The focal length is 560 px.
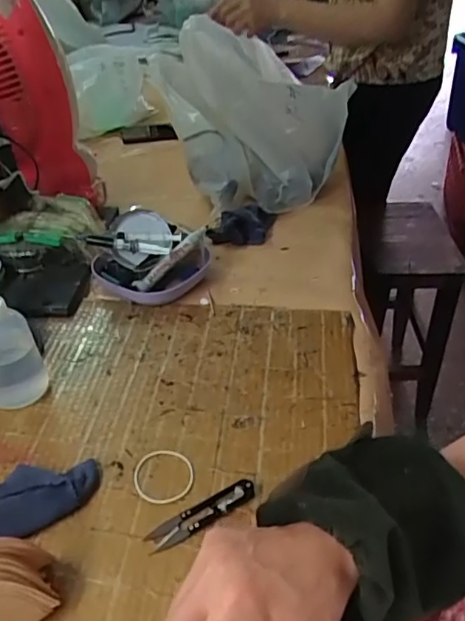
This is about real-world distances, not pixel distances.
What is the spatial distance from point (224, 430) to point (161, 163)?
2.337 ft

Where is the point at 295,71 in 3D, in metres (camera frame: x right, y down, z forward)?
(0.169, -0.640, 1.514)

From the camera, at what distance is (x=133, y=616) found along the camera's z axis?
1.397ft

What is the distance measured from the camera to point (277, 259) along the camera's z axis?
31.90 inches

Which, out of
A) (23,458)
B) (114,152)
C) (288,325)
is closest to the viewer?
(23,458)

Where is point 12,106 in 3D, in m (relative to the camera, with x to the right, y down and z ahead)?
(-0.338, -0.313, 0.863)

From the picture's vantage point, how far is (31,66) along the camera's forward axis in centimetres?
84.6

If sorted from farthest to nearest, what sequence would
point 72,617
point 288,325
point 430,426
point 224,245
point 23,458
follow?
point 430,426 > point 224,245 > point 288,325 > point 23,458 > point 72,617

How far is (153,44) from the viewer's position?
5.884 ft

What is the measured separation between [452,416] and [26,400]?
1.37 metres

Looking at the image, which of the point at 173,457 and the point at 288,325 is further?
the point at 288,325

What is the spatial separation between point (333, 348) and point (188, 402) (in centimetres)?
18.0

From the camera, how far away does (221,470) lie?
1.722 feet

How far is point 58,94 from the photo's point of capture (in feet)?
2.96

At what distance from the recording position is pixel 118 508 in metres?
0.49

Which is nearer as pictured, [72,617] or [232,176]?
[72,617]

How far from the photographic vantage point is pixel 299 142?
0.93 meters

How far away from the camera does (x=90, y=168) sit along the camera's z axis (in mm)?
1029

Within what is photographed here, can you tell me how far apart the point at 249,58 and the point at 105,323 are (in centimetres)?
52.2

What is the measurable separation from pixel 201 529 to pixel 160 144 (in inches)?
35.29

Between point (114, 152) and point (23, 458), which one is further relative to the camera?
point (114, 152)

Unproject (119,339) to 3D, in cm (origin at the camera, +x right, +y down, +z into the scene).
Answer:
(-13.4, 3.4, 66.7)

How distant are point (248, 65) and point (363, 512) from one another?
0.79 m
